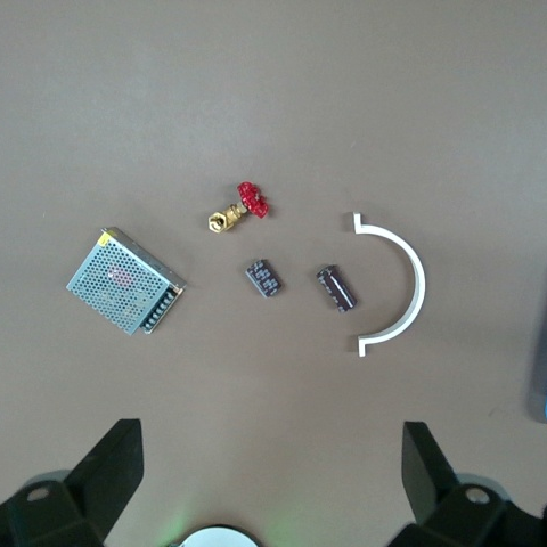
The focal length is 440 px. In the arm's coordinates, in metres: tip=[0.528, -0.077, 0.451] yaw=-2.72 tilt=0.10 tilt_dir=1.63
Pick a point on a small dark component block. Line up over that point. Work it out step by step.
Small dark component block: at (331, 278)
Where the gripper would land: (304, 263)
Gap right in the image ≈ 0.036 m
Gap up in the image ≈ -0.016 m
Image right, in the arm's axes = (cos(yaw), sin(yaw)) = (cos(-2.72), sin(-2.72)) = (-0.912, -0.409)
Image up, in the arm's axes = (-sin(yaw), cos(yaw)) = (0.409, -0.912)
Move = gap right × image right + gap up × image up = 0.036 × (-0.912, -0.409) + (-0.016) × (0.409, -0.912) = (-0.039, 0.000) m
Target = tip + move = (0.528, -0.077) + (-0.039, 0.000) = (0.489, -0.077) m
Distance to move = √((-0.039)² + 0.000²) = 0.039 m
Lined up to begin with (within 0.02 m)? 0.039 ≥ 0.02, so no
